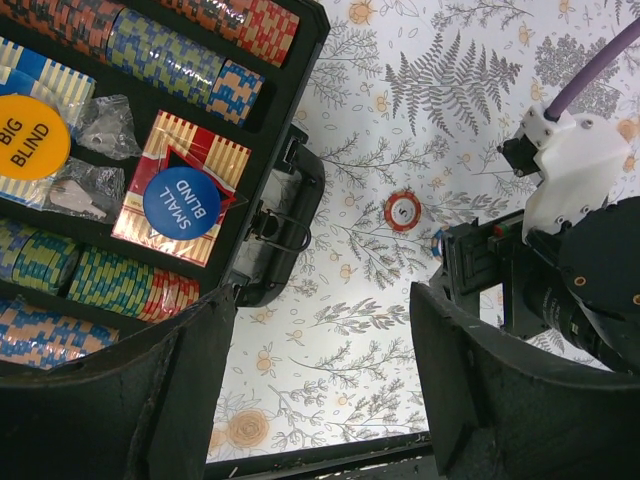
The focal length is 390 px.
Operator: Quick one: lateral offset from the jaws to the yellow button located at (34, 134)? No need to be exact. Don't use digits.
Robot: left seventeen centimetres
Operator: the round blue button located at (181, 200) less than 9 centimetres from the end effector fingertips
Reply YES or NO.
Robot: NO
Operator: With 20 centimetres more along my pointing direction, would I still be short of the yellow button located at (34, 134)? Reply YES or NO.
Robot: NO
